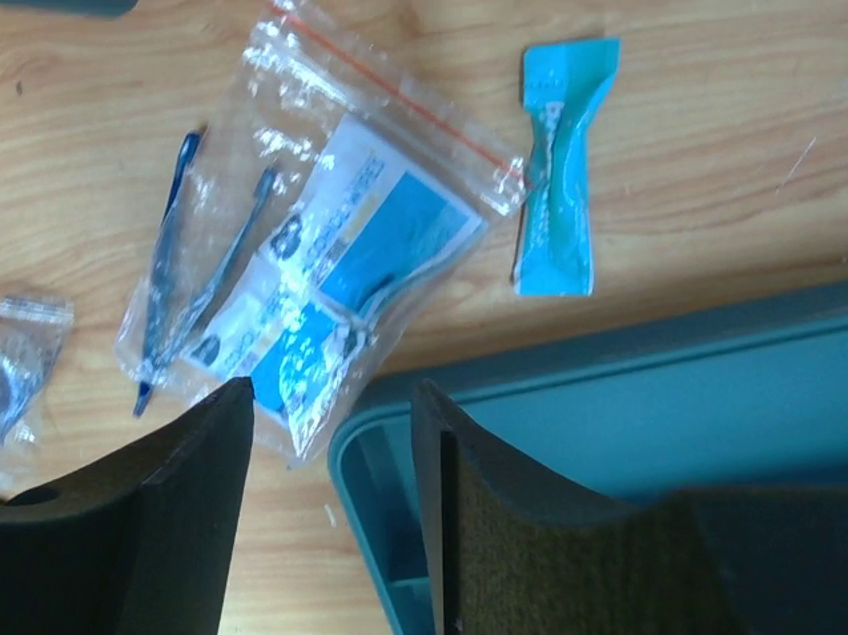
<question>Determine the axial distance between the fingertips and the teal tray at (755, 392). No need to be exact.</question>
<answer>22 millimetres along the approach axis.</answer>
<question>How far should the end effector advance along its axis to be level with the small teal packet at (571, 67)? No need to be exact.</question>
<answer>The small teal packet at (571, 67) is 68 millimetres ahead.</answer>
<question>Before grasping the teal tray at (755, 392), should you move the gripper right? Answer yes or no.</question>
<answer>Yes</answer>
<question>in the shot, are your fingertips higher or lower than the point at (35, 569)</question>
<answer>In the shot, the fingertips appear higher than the point at (35, 569).</answer>
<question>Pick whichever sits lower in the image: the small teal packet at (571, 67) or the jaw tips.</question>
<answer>The jaw tips are lower in the image.</answer>
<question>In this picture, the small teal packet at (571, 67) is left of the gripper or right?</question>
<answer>My answer: right.</answer>
